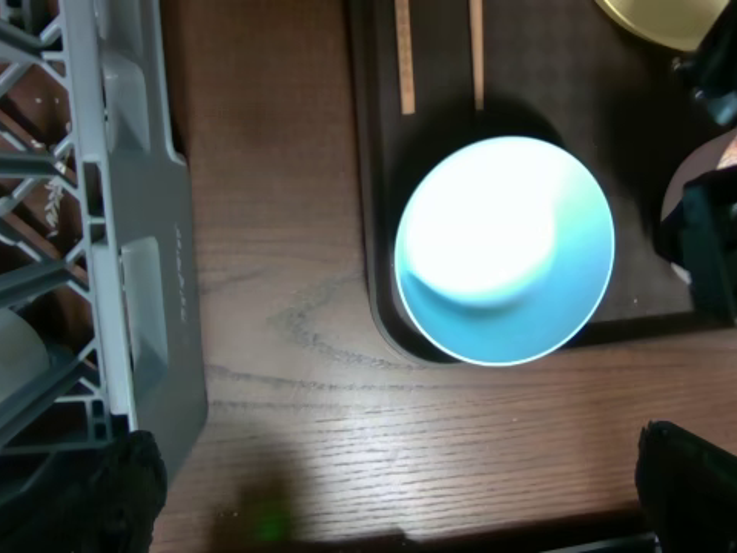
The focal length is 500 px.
**Question:** what depth is the spot at pixel column 294, row 178 at
Roughly is fine. Don't use digits.
**Answer:** Two hundred eighty-three millimetres

**Question:** If you measured straight from the spot at pixel column 294, row 178 to the spot at pixel column 275, row 374 with a ruler, what would you get? Roughly is fine. Don't use digits.
**Answer:** One hundred sixteen millimetres

**Question:** What is the direct line distance between the spot at pixel column 309, row 106 and the spot at pixel column 267, row 197? Roughly is fine. Don't use digits.
**Answer:** Fifty-five millimetres

**Question:** Give the depth of the spot at pixel column 310, row 165 relative to the camera. Roughly is fine. Don't use digits.
**Answer:** Two hundred eighty-two millimetres

**Question:** What's the depth to the spot at pixel column 321, row 208? Roughly is fine. Don't use digits.
**Answer:** Two hundred eighty-seven millimetres

**Question:** Tell me how far into the scene the spot at pixel column 275, row 374 sits, measured from the camera. Roughly is fine. Don't use digits.
**Answer:** Three hundred three millimetres

**Question:** What distance is there between the spot at pixel column 310, row 165 and the spot at pixel column 321, row 208? Roughly is fine. Don't use digits.
**Answer:** Twenty-five millimetres

**Question:** Tell me how far into the scene the spot at pixel column 309, row 106 sits, measured from the camera. Roughly is fine. Don't use digits.
**Answer:** Two hundred seventy-six millimetres

